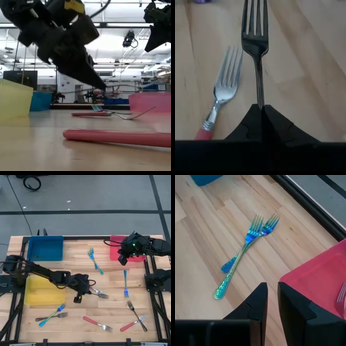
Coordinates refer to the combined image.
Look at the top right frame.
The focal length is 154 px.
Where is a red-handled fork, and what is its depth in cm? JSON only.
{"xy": [222, 90], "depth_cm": 18.1}
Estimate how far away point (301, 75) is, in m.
0.195
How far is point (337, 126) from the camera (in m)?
0.166
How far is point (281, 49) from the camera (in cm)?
21.4
